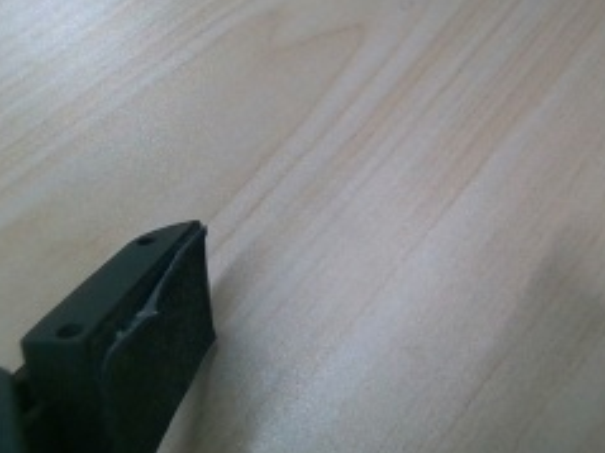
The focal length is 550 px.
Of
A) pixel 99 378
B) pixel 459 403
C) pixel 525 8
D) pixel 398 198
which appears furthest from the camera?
pixel 525 8

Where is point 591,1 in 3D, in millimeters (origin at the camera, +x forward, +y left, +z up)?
(139, -78, 61)

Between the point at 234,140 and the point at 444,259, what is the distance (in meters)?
0.06

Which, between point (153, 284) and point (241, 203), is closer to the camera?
point (153, 284)

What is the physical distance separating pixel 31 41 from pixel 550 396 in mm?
148

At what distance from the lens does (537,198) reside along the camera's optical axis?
0.11m

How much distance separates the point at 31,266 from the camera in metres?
0.12

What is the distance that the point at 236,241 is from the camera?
0.12m

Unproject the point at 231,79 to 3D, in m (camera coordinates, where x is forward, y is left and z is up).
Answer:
(0.137, 0.017, 0.036)

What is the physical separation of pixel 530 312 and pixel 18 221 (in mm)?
106

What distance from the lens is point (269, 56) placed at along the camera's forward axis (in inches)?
5.47

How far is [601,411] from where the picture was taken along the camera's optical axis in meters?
0.09

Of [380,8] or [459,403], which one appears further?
[380,8]

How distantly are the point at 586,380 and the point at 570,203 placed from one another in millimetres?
37

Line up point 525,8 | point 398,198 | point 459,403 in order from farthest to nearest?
point 525,8 → point 398,198 → point 459,403

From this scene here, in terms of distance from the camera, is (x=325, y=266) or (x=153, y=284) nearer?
(x=153, y=284)

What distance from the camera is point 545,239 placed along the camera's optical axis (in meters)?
0.11

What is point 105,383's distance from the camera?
0.06m

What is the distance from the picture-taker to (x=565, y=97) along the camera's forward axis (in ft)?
0.41

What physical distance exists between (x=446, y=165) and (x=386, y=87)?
0.03 meters

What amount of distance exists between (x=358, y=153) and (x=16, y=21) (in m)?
0.10

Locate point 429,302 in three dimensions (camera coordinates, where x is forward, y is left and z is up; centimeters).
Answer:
(10.4, -2.5, -1.5)

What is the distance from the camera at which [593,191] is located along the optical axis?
0.11 m
